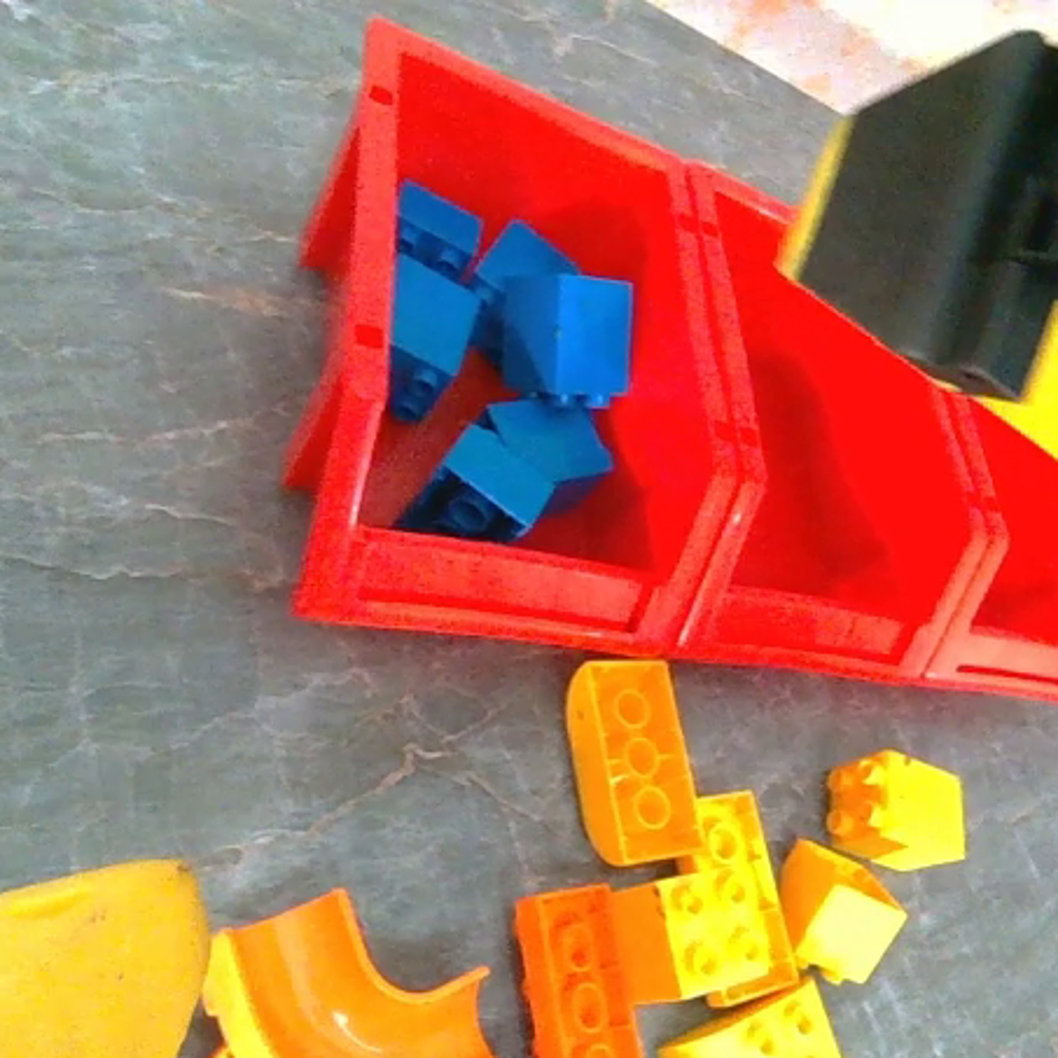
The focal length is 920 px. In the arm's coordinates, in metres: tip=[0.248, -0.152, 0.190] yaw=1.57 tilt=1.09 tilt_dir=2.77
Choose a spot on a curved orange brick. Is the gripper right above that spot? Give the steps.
Curved orange brick: pixel (332, 1045)
Where the gripper would land: (262, 1003)
Error right in the picture ≈ 0.020 m
Error up in the picture ≈ -0.007 m
Picture right, in the arm's axes = (cos(yaw), sin(yaw)) = (cos(1.57), sin(1.57)) = (0.001, 1.000)
Picture up, in the arm's axes = (-sin(yaw), cos(yaw)) = (-1.000, 0.001)
Move = error right × picture right + error up × picture up = 0.020 × (0.001, 1.000) + (-0.007) × (-1.000, 0.001) = (0.007, 0.020) m
Goal = tip + move = (0.248, -0.152) + (0.007, 0.020) = (0.255, -0.132) m
Length of the move = √(0.007² + 0.020²) = 0.021 m
Lined up (within 0.02 m)? 0.021 ≥ 0.02, so no
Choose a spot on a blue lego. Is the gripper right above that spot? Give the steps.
Blue lego: pixel (437, 309)
Where the gripper would land: (262, 1003)
Error right in the picture ≈ 0.013 m
Error up in the picture ≈ 0.208 m
Picture right, in the arm's axes = (cos(yaw), sin(yaw)) = (cos(1.57), sin(1.57)) = (0.001, 1.000)
Picture up, in the arm's axes = (-sin(yaw), cos(yaw)) = (-1.000, 0.001)
Move = error right × picture right + error up × picture up = 0.013 × (0.001, 1.000) + 0.208 × (-1.000, 0.001) = (-0.208, 0.013) m
Goal = tip + move = (0.248, -0.152) + (-0.208, 0.013) = (0.040, -0.139) m
Length of the move = √((-0.208)² + 0.013²) = 0.208 m
Lined up (within 0.02 m)? 0.208 ≥ 0.02, so no
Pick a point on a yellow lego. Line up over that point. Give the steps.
Yellow lego: pixel (846, 921)
Where the gripper would land: (262, 1003)
Error right in the picture ≈ 0.182 m
Error up in the picture ≈ 0.033 m
Picture right, in the arm's axes = (cos(yaw), sin(yaw)) = (cos(1.57), sin(1.57)) = (0.001, 1.000)
Picture up, in the arm's axes = (-sin(yaw), cos(yaw)) = (-1.000, 0.001)
Move = error right × picture right + error up × picture up = 0.182 × (0.001, 1.000) + 0.033 × (-1.000, 0.001) = (-0.033, 0.182) m
Goal = tip + move = (0.248, -0.152) + (-0.033, 0.182) = (0.215, 0.030) m
Length of the move = √((-0.033)² + 0.182²) = 0.185 m
Lined up already (within 0.02 m)? 0.185 ≥ 0.02, so no
